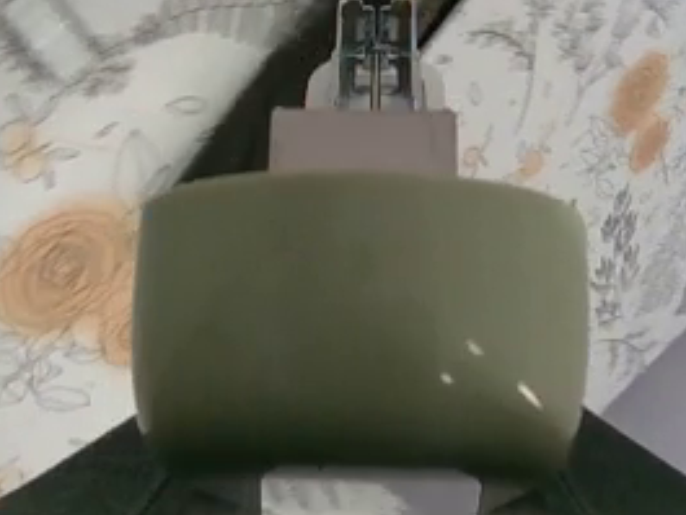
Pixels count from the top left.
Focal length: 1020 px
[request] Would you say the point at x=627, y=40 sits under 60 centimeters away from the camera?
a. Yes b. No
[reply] a
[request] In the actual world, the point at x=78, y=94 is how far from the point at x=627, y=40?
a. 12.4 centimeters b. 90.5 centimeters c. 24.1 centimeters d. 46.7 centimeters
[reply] c
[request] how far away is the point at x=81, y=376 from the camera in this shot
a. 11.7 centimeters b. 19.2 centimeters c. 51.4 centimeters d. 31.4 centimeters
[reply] d
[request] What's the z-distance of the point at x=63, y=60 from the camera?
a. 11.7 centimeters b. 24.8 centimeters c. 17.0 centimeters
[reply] b
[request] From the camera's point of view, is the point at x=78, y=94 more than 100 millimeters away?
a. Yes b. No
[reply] a
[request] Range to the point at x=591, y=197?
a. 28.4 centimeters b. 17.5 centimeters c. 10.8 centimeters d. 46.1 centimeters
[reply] d
